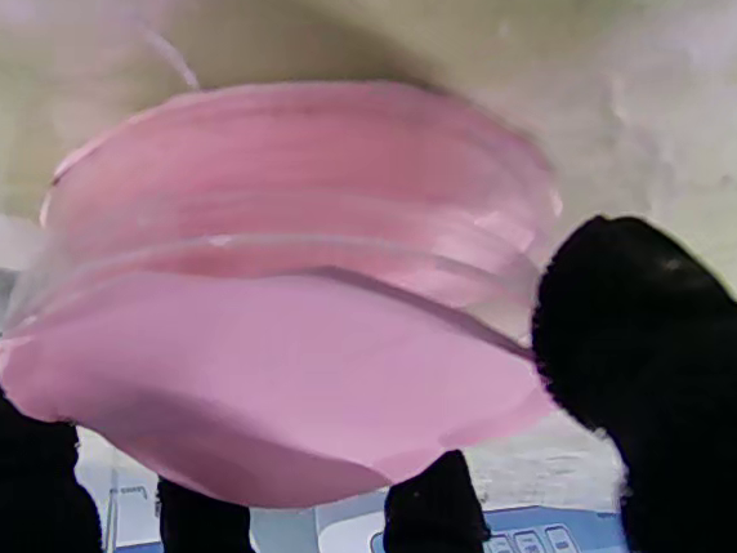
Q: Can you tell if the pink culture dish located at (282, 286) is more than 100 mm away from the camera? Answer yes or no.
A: No.
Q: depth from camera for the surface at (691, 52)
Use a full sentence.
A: The depth of the surface at (691, 52) is 93 mm.
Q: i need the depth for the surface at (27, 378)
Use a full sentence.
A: The surface at (27, 378) has a depth from the camera of 91 mm.
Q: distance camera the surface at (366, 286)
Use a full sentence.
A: Along the camera's viewing axis, the surface at (366, 286) is 82 mm out.
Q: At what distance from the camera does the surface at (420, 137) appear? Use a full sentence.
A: The camera is separated from the surface at (420, 137) by 91 mm.
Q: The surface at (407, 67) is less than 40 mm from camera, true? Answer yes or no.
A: No.
